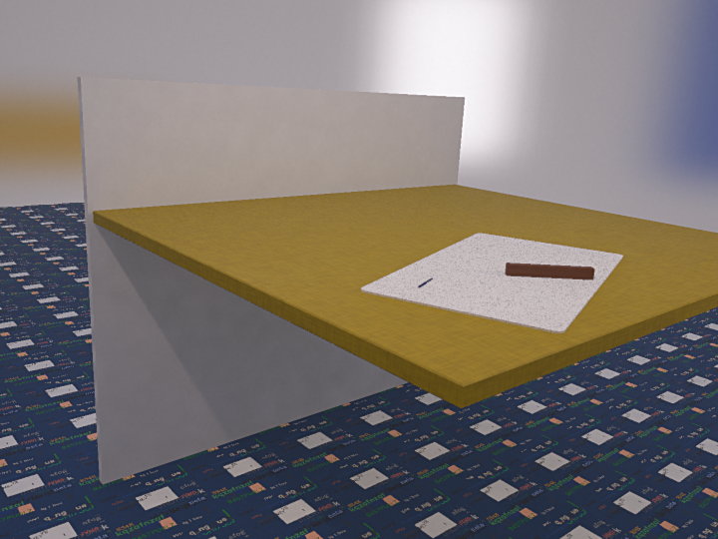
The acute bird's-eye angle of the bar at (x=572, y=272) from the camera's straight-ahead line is 89 degrees.
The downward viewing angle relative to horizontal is 15 degrees.
